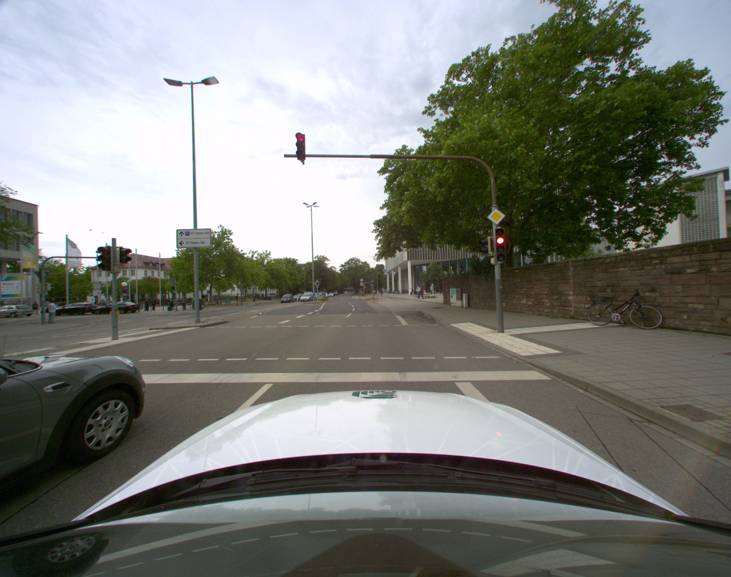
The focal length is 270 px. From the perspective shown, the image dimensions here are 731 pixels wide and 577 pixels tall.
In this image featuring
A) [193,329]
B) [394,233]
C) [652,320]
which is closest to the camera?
[652,320]

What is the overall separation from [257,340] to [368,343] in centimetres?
351

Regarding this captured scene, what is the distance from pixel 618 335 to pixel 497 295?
8544 millimetres

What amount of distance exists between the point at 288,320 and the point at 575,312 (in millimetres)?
13044

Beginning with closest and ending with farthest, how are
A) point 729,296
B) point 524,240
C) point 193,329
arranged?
point 729,296, point 193,329, point 524,240

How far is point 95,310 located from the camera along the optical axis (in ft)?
108

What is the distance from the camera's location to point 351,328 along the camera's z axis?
11.2m

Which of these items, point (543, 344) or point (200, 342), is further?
point (200, 342)

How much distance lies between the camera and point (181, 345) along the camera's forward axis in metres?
7.95

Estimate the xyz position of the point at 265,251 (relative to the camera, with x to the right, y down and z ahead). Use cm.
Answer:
(-2728, -904, 7128)

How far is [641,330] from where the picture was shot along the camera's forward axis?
7430 mm

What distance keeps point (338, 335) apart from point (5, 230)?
31653 millimetres

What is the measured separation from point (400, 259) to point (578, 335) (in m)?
63.8

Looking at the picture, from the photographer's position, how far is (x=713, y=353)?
5.08m

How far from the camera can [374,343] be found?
7.77 metres

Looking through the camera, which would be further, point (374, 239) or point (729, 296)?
point (374, 239)

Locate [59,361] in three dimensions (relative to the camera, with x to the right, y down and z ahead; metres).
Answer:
(-2.78, 0.66, 2.44)

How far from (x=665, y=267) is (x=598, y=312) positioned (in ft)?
6.54

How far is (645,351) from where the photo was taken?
5.44m

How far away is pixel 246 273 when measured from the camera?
157 feet

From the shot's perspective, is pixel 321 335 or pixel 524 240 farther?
pixel 524 240

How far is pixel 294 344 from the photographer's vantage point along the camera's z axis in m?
7.67

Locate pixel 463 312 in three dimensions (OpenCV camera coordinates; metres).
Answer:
(5.35, 1.45, 15.78)
